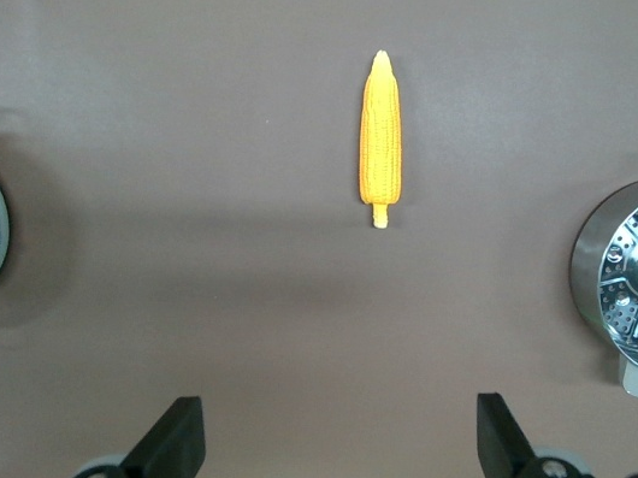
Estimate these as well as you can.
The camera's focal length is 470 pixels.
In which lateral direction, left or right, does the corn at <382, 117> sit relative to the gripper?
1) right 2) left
1)
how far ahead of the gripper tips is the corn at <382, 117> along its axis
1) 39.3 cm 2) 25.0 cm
1)
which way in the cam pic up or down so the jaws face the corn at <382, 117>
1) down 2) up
2)
